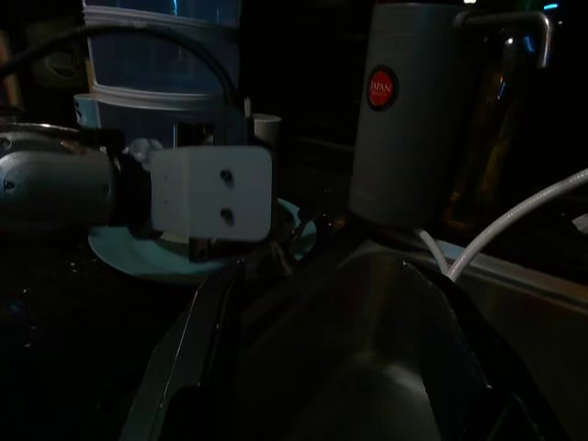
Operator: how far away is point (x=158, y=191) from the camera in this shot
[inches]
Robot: I'd say 8.5 in.
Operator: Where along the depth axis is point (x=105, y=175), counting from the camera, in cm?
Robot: Roughly 21.0 cm.
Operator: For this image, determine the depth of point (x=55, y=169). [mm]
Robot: I'd say 195 mm.
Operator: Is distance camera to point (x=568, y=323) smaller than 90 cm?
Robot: Yes.
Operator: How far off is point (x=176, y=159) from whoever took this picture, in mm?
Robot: Depth: 197 mm.
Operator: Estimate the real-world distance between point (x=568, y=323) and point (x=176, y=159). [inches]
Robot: About 16.8 in, straight-line.
